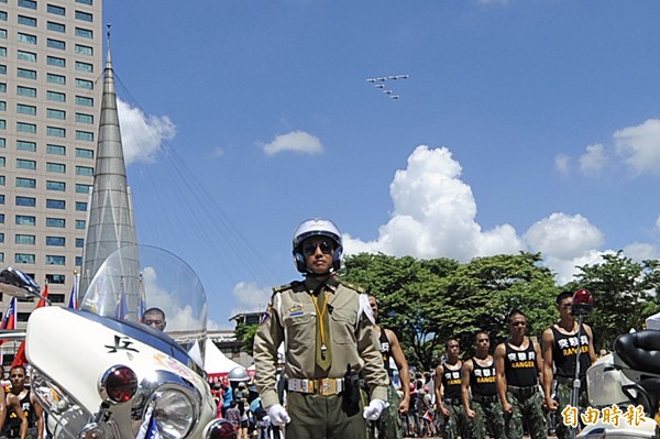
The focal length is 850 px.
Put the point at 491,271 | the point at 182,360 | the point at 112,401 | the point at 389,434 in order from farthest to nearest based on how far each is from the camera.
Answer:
the point at 491,271, the point at 389,434, the point at 182,360, the point at 112,401

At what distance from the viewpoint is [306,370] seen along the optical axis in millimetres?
4789

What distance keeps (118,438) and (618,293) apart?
3934cm

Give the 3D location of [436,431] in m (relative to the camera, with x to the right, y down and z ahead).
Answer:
(2.67, 5.34, 21.47)

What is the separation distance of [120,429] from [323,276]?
4.86 feet

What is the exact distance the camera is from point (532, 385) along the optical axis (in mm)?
9547

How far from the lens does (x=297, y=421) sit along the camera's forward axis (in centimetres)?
474

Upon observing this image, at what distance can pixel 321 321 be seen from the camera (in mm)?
4805

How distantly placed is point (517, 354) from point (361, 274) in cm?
4630

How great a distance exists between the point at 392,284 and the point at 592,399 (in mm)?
48125

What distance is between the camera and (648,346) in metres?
6.25

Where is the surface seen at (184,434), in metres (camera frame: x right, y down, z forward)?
(-0.68, 1.01, 4.01)

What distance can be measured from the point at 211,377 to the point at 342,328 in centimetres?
2124

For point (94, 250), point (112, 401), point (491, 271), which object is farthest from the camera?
point (491, 271)

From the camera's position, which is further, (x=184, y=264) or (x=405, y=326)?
(x=405, y=326)

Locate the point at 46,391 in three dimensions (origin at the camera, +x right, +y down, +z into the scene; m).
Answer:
(-1.52, 0.92, 4.57)

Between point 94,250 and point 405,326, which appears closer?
point 94,250

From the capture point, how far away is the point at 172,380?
412 centimetres

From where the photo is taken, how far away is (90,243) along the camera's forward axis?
34438 millimetres

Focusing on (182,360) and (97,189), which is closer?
(182,360)

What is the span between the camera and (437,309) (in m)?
50.2

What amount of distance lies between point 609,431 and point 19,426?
599 cm

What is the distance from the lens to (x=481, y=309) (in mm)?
48250
